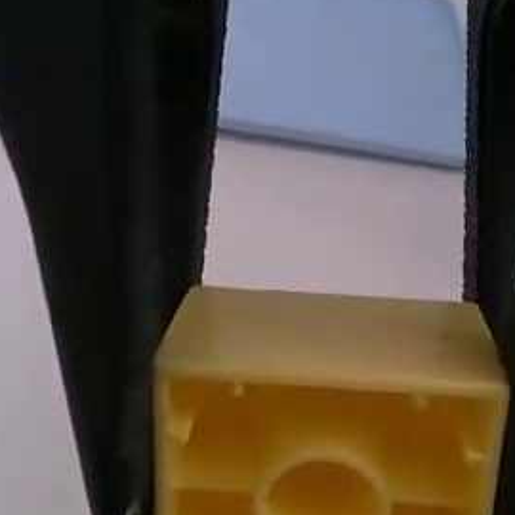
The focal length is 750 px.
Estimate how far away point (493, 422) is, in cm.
6.6
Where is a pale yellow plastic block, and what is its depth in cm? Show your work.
Location: (330, 424)
Opposite edges: (159, 504), (491, 504)
Size in pixels = 491 - 159 = 332 px
Real size ≈ 3.1 cm
Distance from the camera = focal length × real size / size in pixels = 750 × 3.1 / 332 = 7.0 cm
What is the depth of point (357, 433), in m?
0.068
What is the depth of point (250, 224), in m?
0.423
